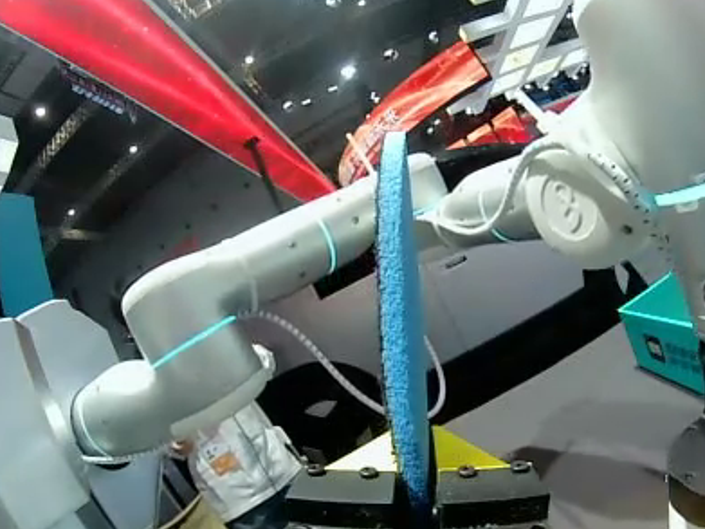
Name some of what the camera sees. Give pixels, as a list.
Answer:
- insole (401, 291)

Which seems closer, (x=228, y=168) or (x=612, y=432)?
(x=612, y=432)

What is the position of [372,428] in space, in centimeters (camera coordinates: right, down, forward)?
(12.1, 123.8, 271.5)

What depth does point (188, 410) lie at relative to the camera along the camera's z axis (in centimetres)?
38.4

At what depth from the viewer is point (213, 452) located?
1.182 meters

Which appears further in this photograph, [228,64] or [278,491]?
[228,64]

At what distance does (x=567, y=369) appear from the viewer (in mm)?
837

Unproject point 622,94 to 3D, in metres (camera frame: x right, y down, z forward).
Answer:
(0.119, -0.082, 0.131)

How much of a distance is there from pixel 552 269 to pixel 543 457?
88.15 inches

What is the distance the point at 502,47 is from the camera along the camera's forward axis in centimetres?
633.0

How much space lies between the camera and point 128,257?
6.361m

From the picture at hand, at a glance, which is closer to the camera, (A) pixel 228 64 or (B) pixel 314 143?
(A) pixel 228 64

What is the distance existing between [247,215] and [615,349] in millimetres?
6488

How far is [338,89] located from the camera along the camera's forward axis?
678.5 cm

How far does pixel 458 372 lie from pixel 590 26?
2702mm

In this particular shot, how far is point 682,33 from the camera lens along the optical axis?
0.082 metres

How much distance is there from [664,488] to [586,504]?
119mm

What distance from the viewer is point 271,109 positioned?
21.989 feet
